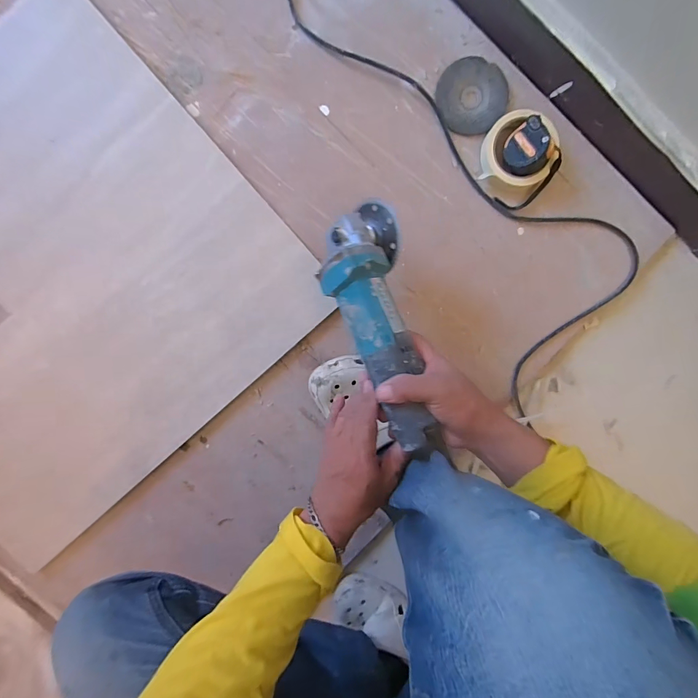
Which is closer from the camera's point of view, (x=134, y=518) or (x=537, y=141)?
(x=537, y=141)

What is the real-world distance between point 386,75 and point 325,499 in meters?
0.564

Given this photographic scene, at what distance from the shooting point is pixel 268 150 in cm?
52.7

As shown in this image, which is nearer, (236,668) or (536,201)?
(236,668)

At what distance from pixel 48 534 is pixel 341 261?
646mm

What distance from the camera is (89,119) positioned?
1.703ft

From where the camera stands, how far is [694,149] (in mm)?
446

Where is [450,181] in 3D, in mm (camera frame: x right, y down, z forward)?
(146, -241, 527)

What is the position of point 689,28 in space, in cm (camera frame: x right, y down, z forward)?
(36.2, -34.1, 38.9)

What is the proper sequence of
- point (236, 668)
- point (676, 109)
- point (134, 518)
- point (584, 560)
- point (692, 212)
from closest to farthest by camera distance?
point (584, 560) < point (236, 668) < point (676, 109) < point (692, 212) < point (134, 518)

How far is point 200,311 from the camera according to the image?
1.807ft

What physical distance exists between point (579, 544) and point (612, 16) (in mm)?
564

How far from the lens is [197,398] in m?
0.561

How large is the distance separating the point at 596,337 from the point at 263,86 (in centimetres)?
62.2

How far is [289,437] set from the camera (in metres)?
0.579

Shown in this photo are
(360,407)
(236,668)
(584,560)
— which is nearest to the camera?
(584,560)

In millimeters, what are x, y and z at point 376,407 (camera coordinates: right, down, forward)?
(28, 60, 377)

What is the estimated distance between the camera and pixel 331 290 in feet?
1.302

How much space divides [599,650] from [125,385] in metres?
0.600

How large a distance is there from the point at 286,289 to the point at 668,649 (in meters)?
0.499

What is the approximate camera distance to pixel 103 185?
1.737 feet

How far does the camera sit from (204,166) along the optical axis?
0.530 meters

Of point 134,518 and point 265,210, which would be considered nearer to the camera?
point 265,210
